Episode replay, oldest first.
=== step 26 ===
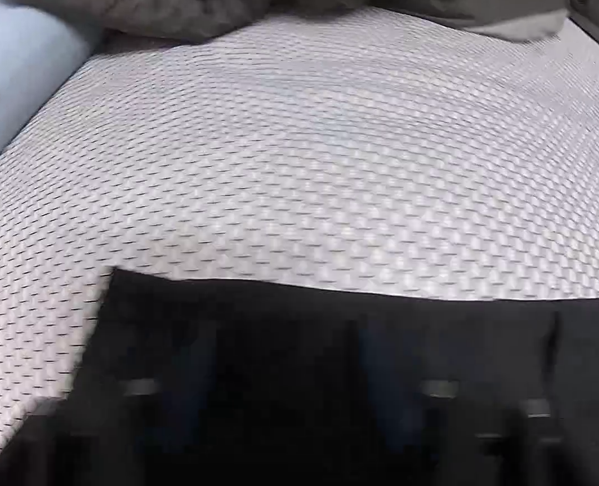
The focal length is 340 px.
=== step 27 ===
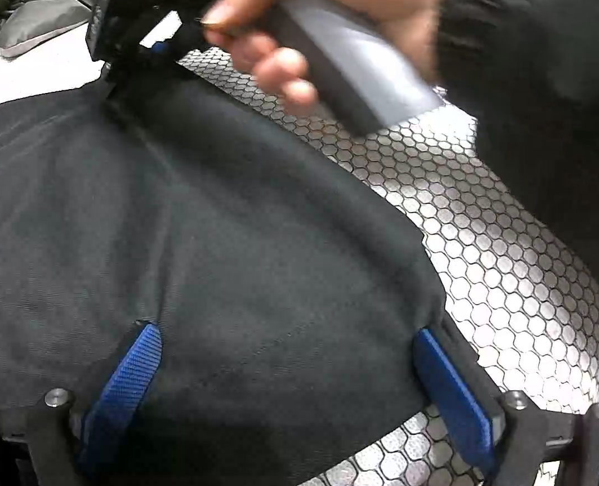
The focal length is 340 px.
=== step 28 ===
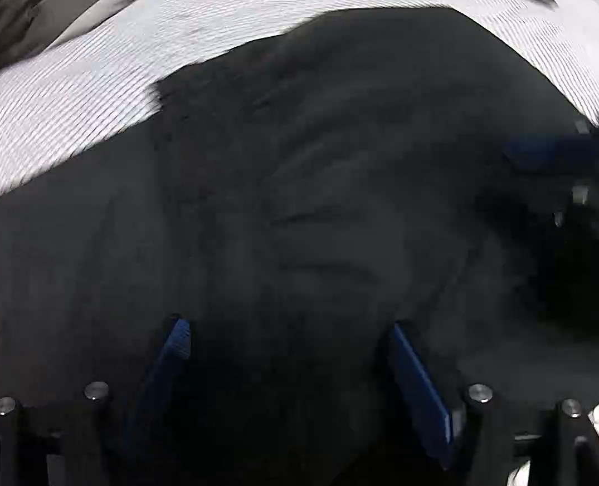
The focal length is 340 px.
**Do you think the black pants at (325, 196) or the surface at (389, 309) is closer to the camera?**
the surface at (389, 309)

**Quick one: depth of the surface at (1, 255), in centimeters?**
approximately 16.2 cm

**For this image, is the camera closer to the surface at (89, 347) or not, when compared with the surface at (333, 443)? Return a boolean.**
false

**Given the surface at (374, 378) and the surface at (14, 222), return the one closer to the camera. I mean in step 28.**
the surface at (374, 378)

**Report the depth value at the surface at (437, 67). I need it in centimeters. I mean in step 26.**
approximately 25.0 cm

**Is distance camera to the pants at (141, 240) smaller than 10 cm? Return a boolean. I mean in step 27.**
false

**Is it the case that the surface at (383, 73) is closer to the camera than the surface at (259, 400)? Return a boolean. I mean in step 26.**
false

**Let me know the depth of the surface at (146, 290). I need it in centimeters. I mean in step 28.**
approximately 15.1 cm

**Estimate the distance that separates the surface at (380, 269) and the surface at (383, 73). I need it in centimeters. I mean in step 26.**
approximately 17.8 cm

